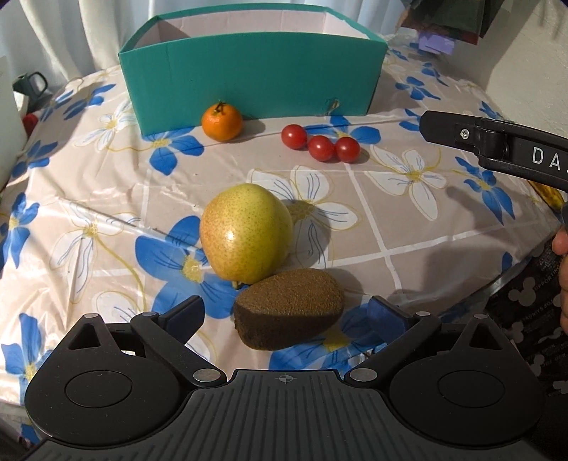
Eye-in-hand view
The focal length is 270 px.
Operator: How far is the surface at (344, 26) from where the picture was taken in m? Leave out the unit.
Robot: 0.295
Operator: how far between the surface at (344, 26) and the surface at (472, 173)
Give it in m. Leave out the unit.
Robot: 0.276
Operator: Distance of the surface at (69, 204) from the lens in m? Leave out the unit.
Robot: 0.203
Operator: How far is the surface at (197, 226) from where the picture was taken in m? Leave out the unit.
Robot: 0.206
Operator: What's the depth of the surface at (104, 84) in this frame in m? Leave out the unit.
Robot: 0.343
Operator: Please compare the surface at (472, 173) and the surface at (238, 72) and say which is nearer to the camera.
Robot: surface at (238, 72)
Operator: Kindly provide the distance between the surface at (80, 99) and the surface at (197, 226). Give it in m. Leave out the unit.
Robot: 0.386
